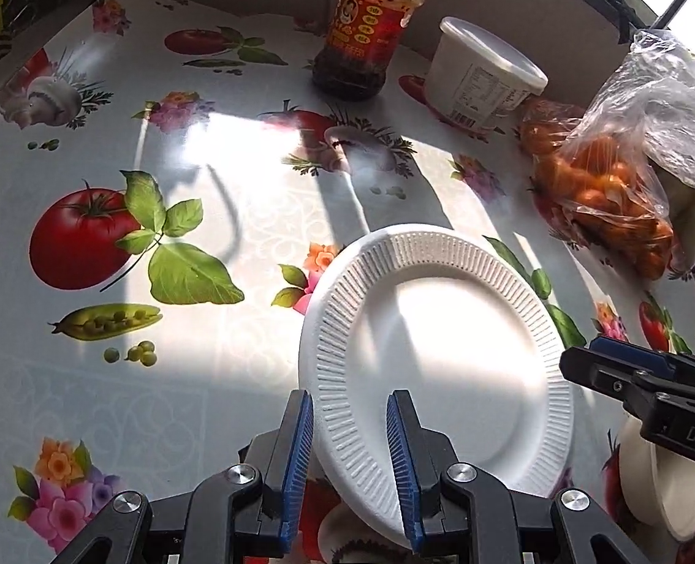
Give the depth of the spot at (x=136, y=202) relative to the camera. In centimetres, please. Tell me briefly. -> I'd say 18.7 cm.
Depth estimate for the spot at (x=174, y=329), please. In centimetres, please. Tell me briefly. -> It's roughly 16.0 cm from the lens.
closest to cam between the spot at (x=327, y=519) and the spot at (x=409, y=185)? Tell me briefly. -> That's the spot at (x=327, y=519).
